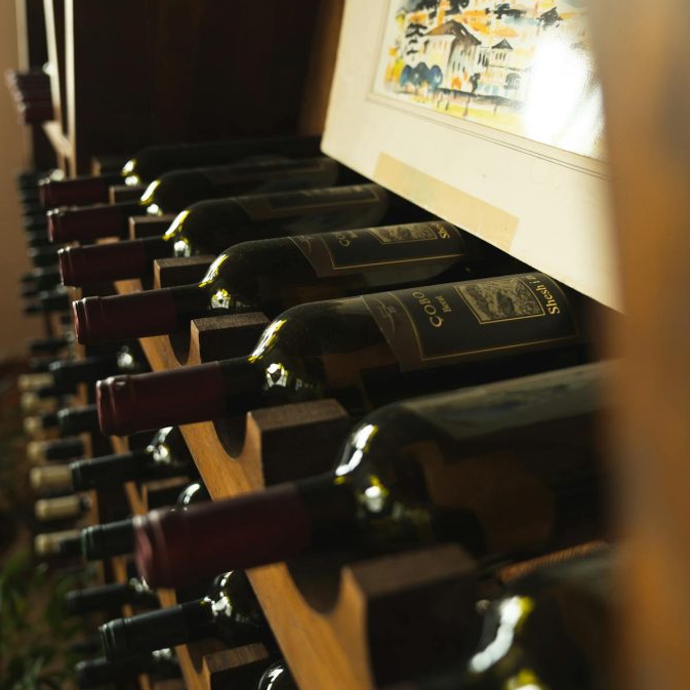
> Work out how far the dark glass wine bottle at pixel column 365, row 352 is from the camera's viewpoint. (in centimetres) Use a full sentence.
Seen from the camera, the dark glass wine bottle at pixel column 365, row 352 lies at a depth of 60.6 cm.
